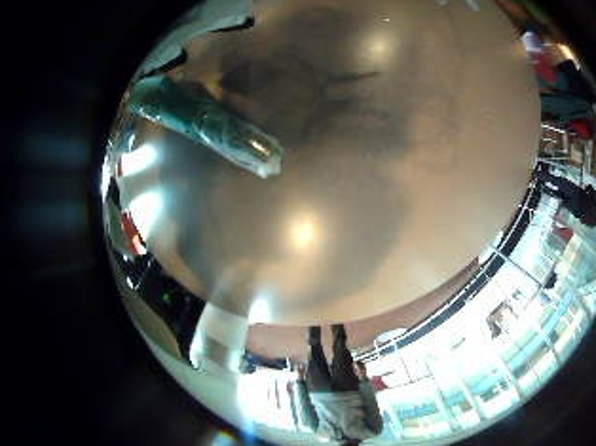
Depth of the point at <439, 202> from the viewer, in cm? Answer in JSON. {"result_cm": 6.7}
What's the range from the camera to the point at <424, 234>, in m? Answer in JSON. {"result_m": 0.082}
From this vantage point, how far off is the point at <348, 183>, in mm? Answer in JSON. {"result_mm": 77}
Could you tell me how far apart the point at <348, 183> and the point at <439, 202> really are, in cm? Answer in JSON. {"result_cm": 7.3}
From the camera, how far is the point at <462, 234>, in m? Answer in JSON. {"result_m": 0.074}
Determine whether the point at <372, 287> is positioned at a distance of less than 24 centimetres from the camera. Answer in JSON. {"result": true}
